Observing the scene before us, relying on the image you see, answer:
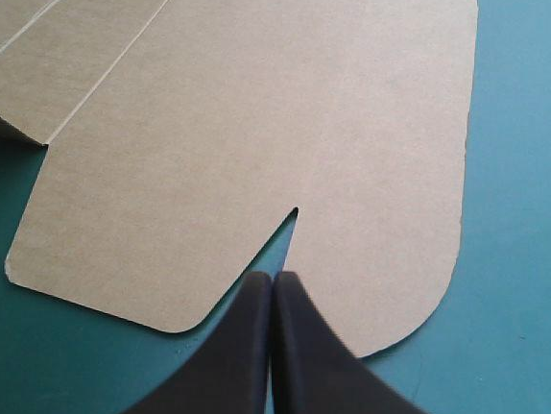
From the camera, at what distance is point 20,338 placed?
25.0 cm

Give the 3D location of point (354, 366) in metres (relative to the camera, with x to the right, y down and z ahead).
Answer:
(0.013, 0.026, 0.079)

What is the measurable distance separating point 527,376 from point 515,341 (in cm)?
1.5

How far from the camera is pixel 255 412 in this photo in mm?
66

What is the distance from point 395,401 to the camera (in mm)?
70

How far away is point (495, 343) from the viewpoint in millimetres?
235

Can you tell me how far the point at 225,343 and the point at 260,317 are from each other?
11mm

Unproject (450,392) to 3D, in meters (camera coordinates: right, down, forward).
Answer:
(0.082, 0.087, 0.232)

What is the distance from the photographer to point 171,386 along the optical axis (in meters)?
0.072

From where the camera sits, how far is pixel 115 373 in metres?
0.243

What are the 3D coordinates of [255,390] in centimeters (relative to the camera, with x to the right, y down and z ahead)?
(-0.3, 2.7, 7.2)

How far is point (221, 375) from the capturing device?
7.6cm

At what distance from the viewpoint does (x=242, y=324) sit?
0.093m

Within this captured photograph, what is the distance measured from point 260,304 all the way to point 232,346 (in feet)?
0.053

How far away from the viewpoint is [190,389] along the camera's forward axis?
71 millimetres
